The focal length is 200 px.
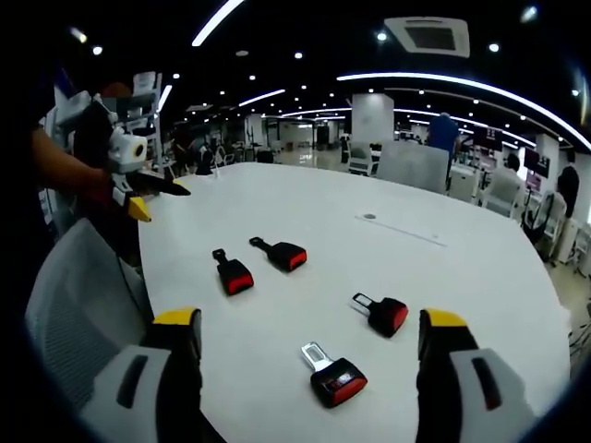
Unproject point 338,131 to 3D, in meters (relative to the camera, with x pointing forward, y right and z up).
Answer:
(5.722, 1.180, 3.081)

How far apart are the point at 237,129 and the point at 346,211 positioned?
6.648 m

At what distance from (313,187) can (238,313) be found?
71.9 cm

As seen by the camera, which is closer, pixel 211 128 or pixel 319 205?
pixel 319 205

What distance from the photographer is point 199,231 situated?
1.676ft

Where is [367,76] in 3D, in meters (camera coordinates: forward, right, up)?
(3.372, 1.549, 3.534)

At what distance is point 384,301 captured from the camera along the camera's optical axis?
9.84 inches

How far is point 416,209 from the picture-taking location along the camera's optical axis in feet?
2.132

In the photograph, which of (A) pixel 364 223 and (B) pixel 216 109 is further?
(B) pixel 216 109

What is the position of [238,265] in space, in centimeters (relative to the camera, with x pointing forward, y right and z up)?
(32.8, -11.2, -6.9)

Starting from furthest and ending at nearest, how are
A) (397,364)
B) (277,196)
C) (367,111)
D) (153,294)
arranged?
(367,111) > (277,196) > (153,294) > (397,364)

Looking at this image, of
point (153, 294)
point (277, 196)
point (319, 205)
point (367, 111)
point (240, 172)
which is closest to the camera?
point (153, 294)

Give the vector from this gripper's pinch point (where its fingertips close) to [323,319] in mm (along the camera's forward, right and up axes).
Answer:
(132, 27, -73)

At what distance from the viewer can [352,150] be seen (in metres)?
3.035

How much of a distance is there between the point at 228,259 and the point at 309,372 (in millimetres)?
286

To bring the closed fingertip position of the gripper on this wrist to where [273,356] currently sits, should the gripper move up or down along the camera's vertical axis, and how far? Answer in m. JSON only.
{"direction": "down", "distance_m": 0.102}

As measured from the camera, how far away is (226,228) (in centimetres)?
52.6

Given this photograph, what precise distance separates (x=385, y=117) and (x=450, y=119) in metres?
3.313

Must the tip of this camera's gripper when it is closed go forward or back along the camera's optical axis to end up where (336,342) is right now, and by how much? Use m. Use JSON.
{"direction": "forward", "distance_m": 0.095}

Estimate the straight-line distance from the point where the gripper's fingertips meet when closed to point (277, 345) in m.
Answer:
0.137

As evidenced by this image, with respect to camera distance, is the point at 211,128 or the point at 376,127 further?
the point at 211,128

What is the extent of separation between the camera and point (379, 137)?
4.805m

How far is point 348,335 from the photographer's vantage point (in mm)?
230

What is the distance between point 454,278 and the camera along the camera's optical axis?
0.303 meters

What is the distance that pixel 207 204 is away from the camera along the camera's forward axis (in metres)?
0.718

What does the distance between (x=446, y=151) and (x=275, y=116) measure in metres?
6.407

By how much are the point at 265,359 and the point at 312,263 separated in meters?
0.215
